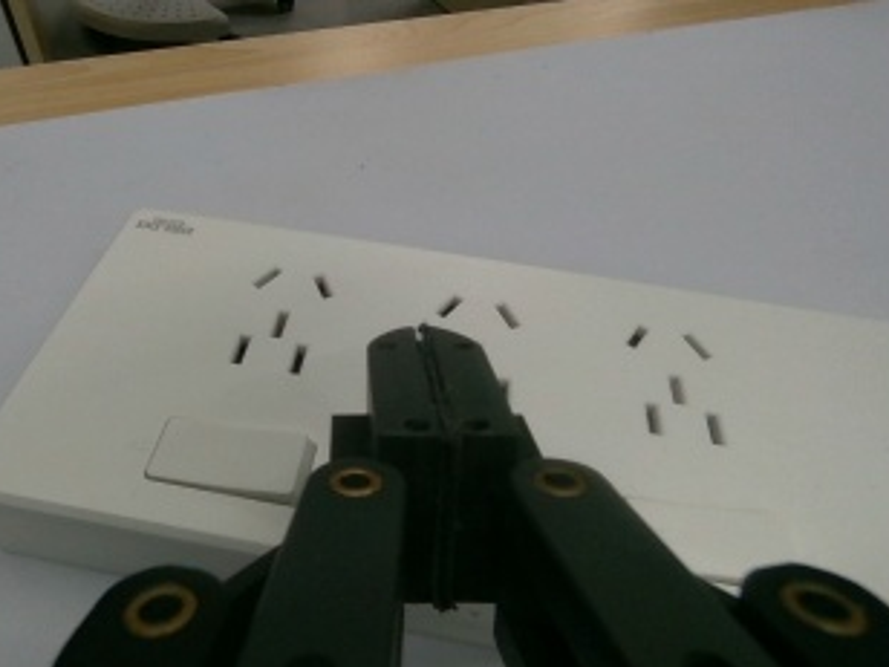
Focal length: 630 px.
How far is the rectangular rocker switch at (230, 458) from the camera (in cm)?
12.4
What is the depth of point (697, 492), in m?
0.118
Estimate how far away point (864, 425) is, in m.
0.131
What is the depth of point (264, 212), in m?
0.209
